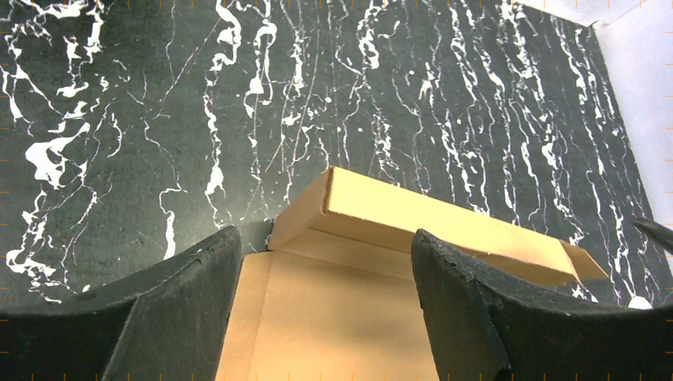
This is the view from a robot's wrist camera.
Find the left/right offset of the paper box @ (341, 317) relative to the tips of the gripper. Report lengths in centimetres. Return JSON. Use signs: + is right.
{"right_cm": 1.3}

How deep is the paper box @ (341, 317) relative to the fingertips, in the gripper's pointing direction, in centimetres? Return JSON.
{"estimate_cm": 3.4}

